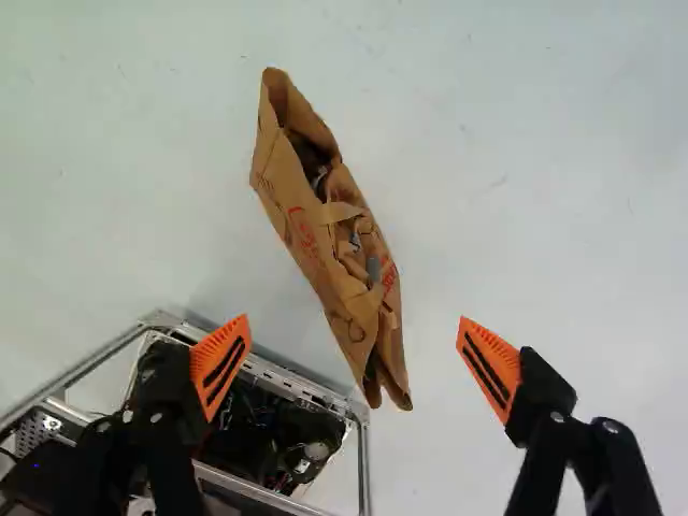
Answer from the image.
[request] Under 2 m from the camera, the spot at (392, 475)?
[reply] Yes
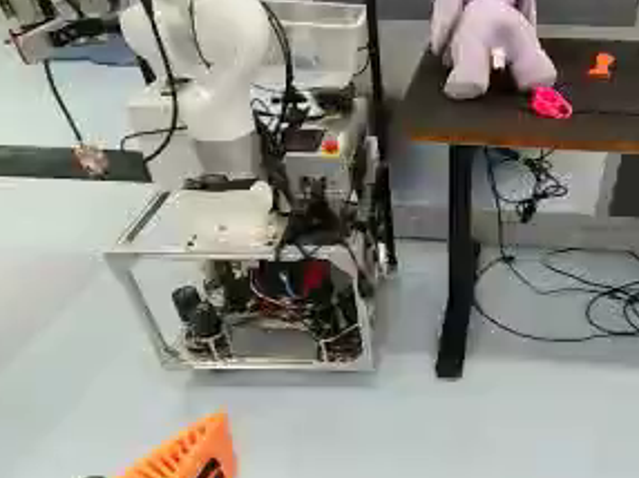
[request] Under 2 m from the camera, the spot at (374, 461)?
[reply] Yes
